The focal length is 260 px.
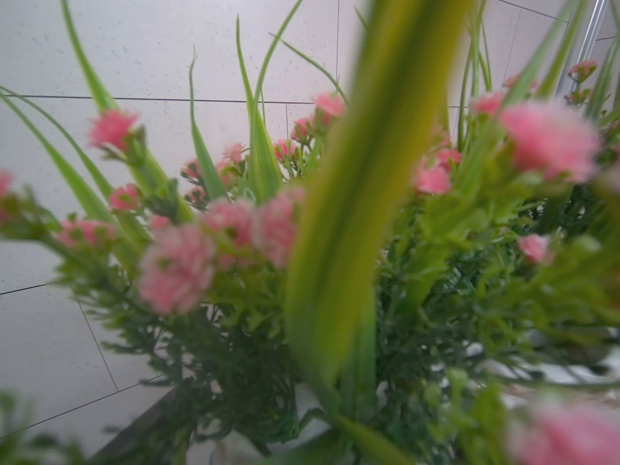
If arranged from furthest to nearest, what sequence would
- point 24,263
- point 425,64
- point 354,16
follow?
point 354,16
point 24,263
point 425,64

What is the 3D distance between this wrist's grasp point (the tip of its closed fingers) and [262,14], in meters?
0.266

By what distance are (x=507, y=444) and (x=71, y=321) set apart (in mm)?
319

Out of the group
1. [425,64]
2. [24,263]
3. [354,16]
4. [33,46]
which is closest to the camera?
[425,64]

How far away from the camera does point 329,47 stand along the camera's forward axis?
257 millimetres

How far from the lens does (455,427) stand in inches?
2.56

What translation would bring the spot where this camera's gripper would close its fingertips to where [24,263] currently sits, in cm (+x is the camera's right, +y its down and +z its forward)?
(-23.0, -3.0, 12.3)

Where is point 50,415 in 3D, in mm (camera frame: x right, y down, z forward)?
(-246, 164, 254)

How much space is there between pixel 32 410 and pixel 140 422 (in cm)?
29.1

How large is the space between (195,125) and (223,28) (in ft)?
0.248

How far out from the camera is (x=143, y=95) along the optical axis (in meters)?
0.215

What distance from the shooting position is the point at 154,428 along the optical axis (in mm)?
73

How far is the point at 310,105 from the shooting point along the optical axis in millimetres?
270

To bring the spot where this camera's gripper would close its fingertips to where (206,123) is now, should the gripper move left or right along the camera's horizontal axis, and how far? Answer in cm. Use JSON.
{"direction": "left", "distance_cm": 9.5}

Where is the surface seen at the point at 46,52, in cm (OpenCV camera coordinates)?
(-17.8, -11.4, 18.9)

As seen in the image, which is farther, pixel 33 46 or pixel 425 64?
pixel 33 46

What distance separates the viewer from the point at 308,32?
0.805 ft

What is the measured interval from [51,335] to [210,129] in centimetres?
22.0

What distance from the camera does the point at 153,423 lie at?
73mm

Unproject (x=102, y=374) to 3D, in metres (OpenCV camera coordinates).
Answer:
(-0.204, 0.132, 0.263)

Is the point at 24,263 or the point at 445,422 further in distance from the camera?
the point at 24,263

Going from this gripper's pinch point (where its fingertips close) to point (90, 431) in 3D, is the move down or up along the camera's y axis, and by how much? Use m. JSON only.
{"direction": "down", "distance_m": 0.139}

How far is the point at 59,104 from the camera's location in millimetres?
199

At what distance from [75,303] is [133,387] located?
10.6 cm

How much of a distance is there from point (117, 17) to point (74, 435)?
1.167 ft

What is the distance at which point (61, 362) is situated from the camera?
24.6 cm
